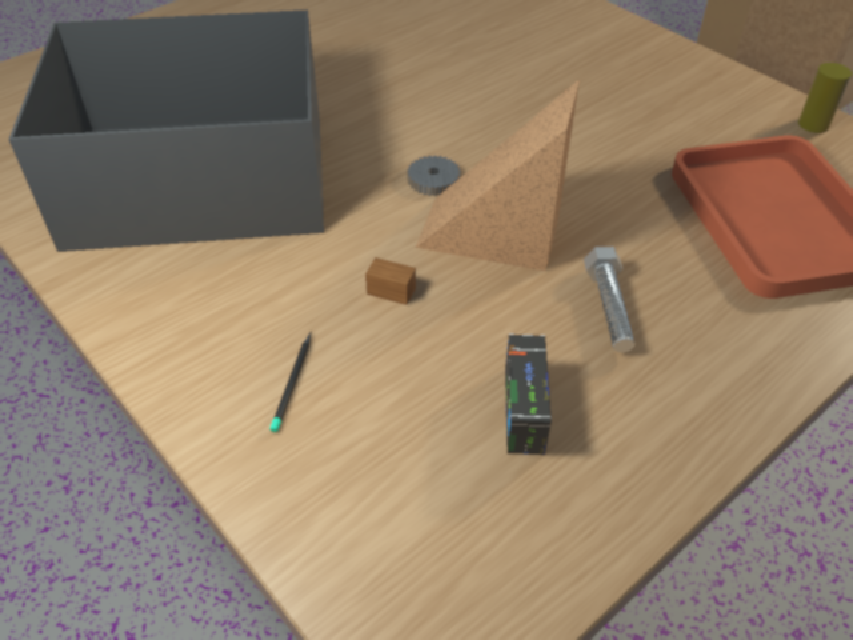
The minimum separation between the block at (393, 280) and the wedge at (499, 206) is 55 mm.
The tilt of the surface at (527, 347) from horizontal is 0°.
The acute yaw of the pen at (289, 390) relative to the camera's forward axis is 10°.
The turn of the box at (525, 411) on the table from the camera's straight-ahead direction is 2°.
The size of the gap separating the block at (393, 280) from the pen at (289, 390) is 70 mm.
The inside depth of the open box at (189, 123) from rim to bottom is 133 mm.
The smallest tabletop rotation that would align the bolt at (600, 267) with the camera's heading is 2°.
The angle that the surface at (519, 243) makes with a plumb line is 0°.
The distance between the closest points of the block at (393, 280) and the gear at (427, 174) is 137 mm.
